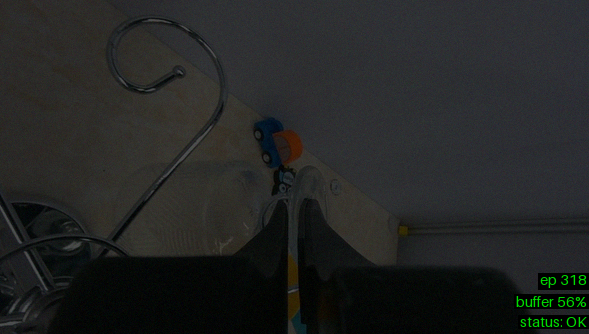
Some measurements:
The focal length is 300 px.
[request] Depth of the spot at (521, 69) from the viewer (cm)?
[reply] Approximately 40.0 cm
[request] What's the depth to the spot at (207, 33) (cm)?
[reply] Approximately 45.7 cm
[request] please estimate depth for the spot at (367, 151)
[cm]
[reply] Approximately 65.8 cm
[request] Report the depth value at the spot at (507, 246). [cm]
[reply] Approximately 78.8 cm
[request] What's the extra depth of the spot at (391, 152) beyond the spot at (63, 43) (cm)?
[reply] Approximately 25.4 cm
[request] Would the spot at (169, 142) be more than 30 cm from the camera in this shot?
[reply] Yep
